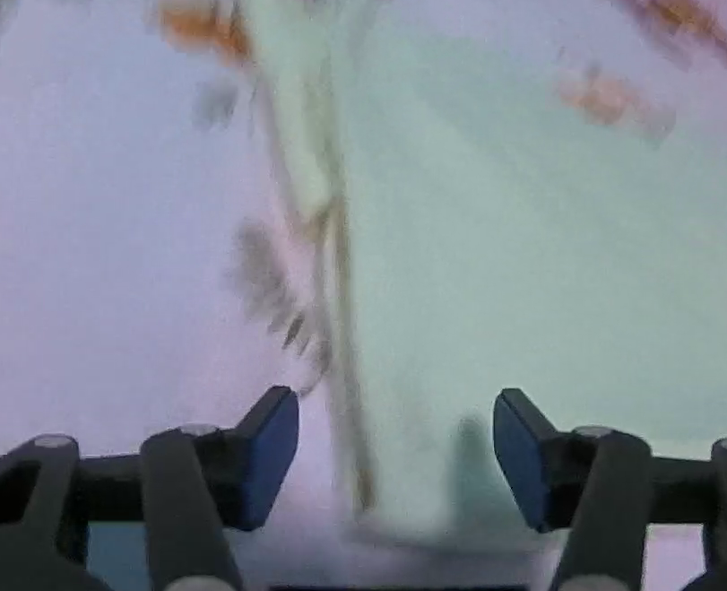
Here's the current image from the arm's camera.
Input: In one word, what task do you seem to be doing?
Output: Folding
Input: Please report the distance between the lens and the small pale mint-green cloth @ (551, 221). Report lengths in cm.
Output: 28.0
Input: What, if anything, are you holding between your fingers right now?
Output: Nothing, the gripper is open
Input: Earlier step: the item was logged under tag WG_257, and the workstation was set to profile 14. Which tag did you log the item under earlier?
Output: WG_257
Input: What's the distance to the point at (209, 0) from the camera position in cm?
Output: 28.8
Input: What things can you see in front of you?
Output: I can see a pale mint-green cloth with a folded edge, lying on a pale surface with leaf and orange flower patterns, and my two dark gripper fingers.
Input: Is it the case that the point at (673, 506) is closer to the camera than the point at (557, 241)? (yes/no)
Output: yes
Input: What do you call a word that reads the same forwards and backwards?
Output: A palindrome
